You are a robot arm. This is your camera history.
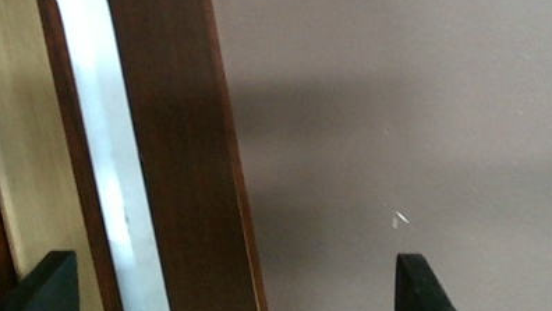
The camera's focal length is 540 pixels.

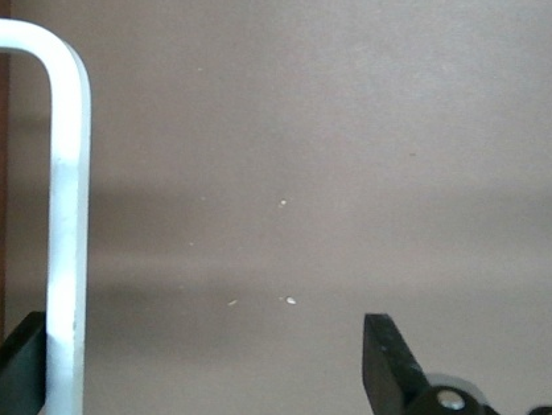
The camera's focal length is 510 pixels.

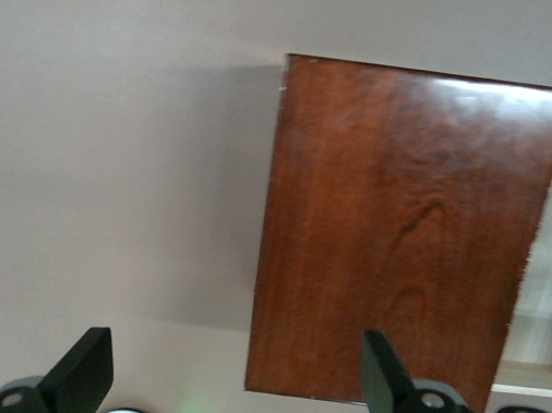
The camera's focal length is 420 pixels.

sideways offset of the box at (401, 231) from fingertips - right 141 millimeters
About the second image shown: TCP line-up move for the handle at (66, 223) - left 36 millimeters, up 45 millimeters
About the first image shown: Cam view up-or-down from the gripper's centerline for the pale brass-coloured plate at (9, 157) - up
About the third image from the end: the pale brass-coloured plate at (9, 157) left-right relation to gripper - left
